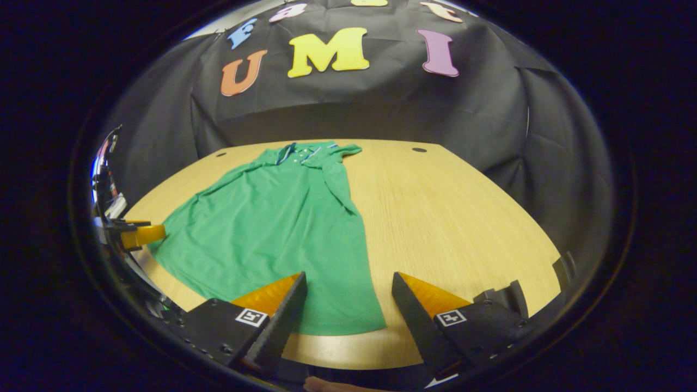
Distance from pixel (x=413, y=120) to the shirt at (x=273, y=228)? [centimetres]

65.0 cm.

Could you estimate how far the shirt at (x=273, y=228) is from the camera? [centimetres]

22.9 cm.

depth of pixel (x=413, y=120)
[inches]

23.1 in.

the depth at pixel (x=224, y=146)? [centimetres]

71.6 cm.

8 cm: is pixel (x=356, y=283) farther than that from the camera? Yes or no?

Yes.

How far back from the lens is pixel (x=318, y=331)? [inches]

4.4 in.

